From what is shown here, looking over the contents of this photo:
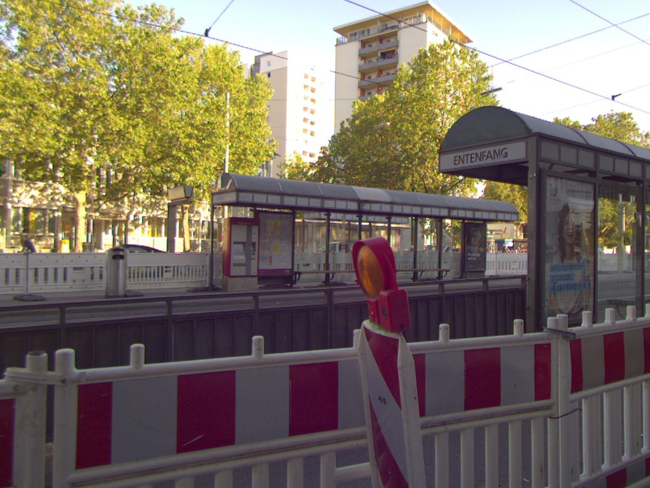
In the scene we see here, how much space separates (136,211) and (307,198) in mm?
36767

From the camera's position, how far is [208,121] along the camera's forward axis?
32.5 meters

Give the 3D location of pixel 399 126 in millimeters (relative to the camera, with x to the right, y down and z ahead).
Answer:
(6401, -9595, 44113)

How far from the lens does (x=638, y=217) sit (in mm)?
7847

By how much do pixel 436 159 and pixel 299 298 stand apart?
21.4 ft

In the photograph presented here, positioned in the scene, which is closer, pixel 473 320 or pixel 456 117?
pixel 473 320

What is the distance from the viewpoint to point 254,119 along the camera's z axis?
40428 millimetres

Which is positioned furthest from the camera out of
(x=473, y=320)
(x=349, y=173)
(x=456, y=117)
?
(x=349, y=173)

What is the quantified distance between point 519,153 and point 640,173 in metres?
2.75

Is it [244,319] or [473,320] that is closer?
[473,320]

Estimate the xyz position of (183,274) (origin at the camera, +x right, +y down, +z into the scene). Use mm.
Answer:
(-3862, 804, 14544)

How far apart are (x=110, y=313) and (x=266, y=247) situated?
5.84 metres

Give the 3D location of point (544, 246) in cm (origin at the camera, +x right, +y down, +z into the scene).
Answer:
(273, 3, 644)

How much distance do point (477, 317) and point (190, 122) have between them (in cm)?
3516

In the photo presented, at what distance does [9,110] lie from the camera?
3084 cm

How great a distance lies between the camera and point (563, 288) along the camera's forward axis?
6672mm

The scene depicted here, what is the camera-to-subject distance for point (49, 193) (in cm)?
4061

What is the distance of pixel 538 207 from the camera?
20.7 feet

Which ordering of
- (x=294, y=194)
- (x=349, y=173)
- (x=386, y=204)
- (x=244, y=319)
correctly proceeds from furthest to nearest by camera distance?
(x=349, y=173) → (x=386, y=204) → (x=294, y=194) → (x=244, y=319)

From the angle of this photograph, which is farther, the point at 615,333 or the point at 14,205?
the point at 14,205

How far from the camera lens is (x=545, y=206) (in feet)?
21.2

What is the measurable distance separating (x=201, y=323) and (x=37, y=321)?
291 cm

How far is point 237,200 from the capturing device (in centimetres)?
1514
